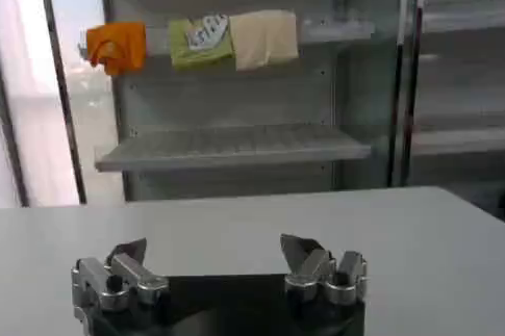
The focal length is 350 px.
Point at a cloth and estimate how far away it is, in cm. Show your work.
Position in the image: (262, 28)
Endpoints: (233, 43), (296, 33)
Size in the image = √((296 - 233)² + (43 - 33)²) = 64 px
True size ≈ 18.5 cm
Depth = focal length × true size / size in the image = 350 × 18.5 / 64 = 101.2 cm
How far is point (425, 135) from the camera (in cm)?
116.9
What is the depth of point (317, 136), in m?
1.236
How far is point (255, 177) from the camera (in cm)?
148.9
